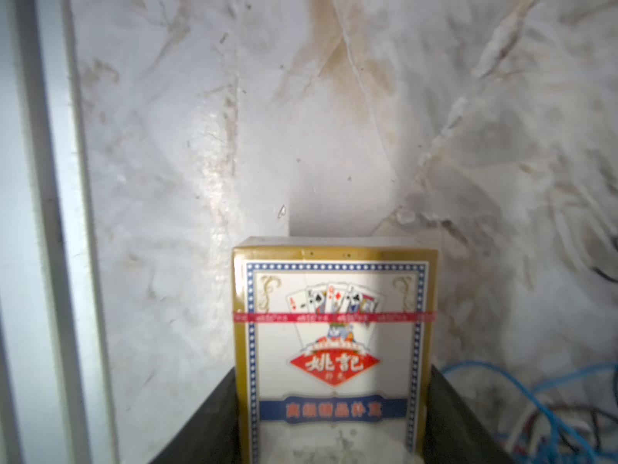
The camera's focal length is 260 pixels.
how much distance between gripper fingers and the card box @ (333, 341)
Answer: 1.1 in.
